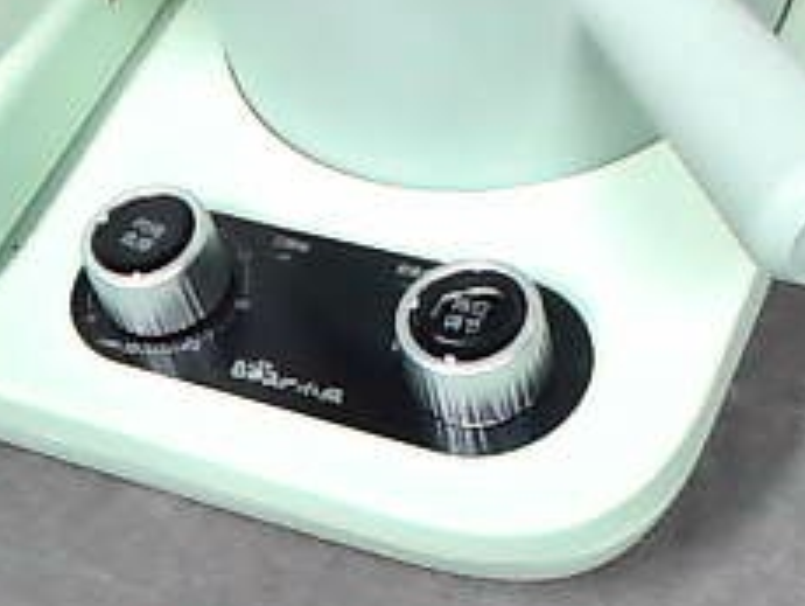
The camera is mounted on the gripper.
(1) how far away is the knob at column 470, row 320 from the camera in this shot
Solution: 35.1cm.
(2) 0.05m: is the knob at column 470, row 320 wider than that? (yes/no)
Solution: No.
